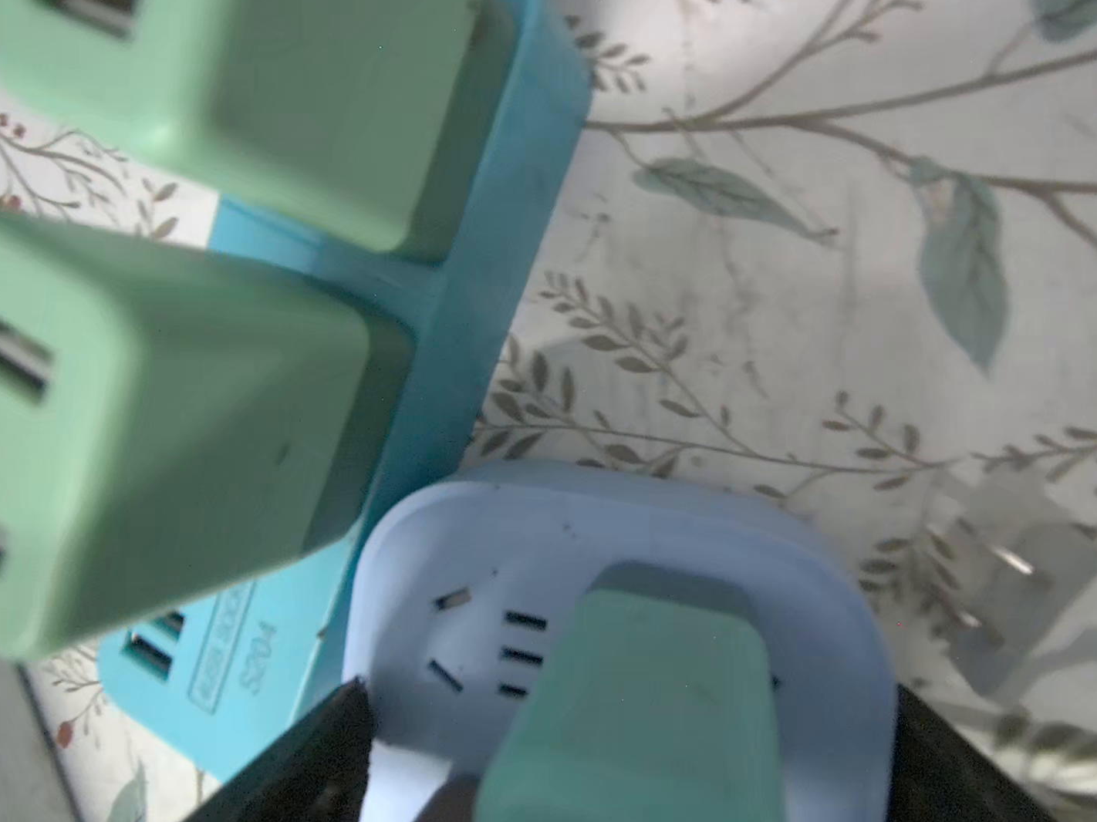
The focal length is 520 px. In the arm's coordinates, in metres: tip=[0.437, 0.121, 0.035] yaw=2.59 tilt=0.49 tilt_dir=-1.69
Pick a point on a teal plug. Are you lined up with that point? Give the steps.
Teal plug: at (244, 66)
Where the gripper would land: (638, 650)
Error right in the picture ≈ -0.028 m
Error up in the picture ≈ 0.086 m
Picture right, in the arm's axes = (cos(yaw), sin(yaw)) = (cos(2.59), sin(2.59)) = (-0.852, 0.524)
Picture up, in the arm's axes = (-sin(yaw), cos(yaw)) = (-0.524, -0.852)
Move = error right × picture right + error up × picture up = -0.028 × (-0.852, 0.524) + 0.086 × (-0.524, -0.852) = (-0.021, -0.088) m
Goal = tip + move = (0.437, 0.121) + (-0.021, -0.088) = (0.416, 0.033) m
Length of the move = √((-0.021)² + (-0.088)²) = 0.090 m
Lined up (within 0.02 m)? 0.090 ≥ 0.02, so no
